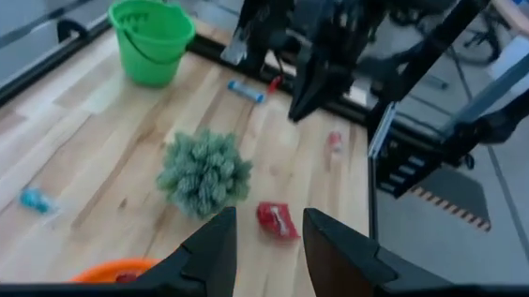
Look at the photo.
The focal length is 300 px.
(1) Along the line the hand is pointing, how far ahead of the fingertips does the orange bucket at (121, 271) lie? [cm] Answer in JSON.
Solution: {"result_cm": 16.0}
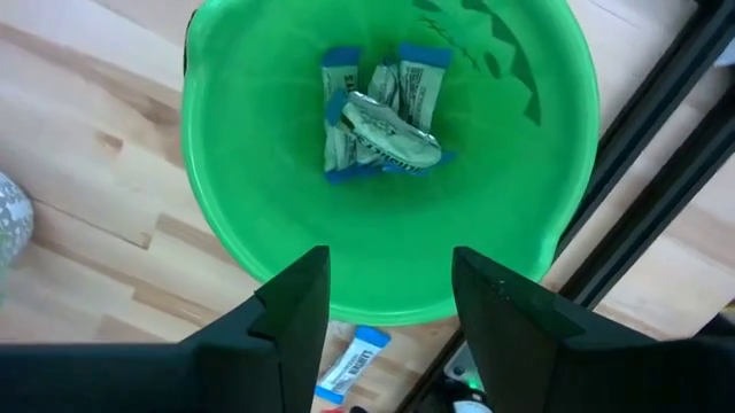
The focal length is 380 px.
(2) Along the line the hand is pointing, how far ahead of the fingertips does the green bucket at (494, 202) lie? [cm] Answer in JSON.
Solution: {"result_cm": 9.2}
